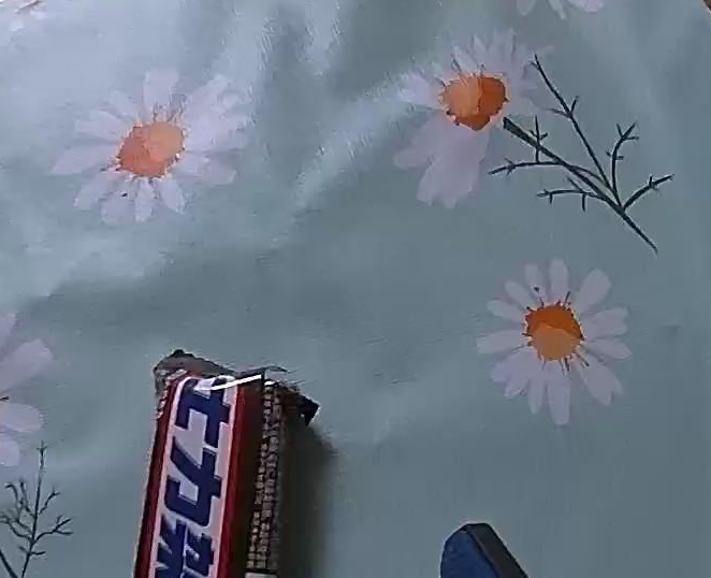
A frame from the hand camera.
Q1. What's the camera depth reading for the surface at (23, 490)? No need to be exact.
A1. 15 centimetres.

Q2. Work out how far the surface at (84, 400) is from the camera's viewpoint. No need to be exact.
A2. 16 centimetres.

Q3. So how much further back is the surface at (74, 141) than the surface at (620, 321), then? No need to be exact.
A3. 4 centimetres.

